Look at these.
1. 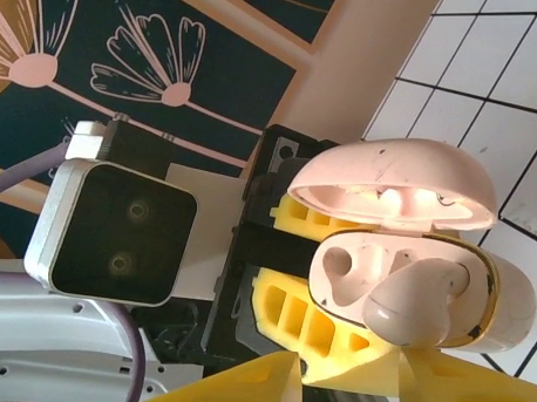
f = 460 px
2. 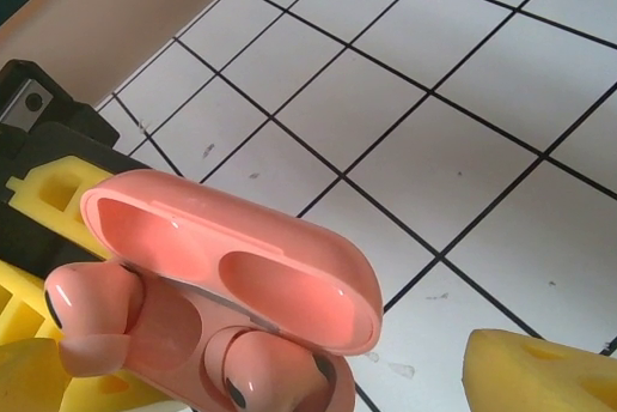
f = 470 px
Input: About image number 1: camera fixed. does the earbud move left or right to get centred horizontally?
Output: Left.
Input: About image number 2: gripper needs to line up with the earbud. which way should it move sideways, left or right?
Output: Left.
